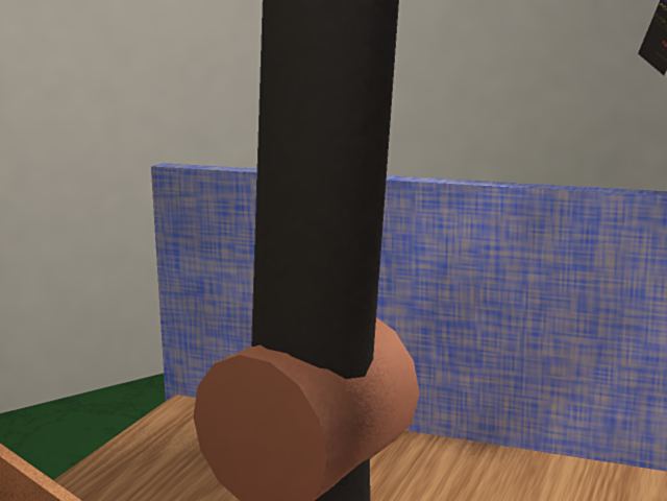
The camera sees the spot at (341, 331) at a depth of 479mm.
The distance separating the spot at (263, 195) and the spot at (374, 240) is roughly 58mm.
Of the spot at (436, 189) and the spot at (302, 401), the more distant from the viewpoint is the spot at (436, 189).
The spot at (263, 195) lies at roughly 472mm from the camera.
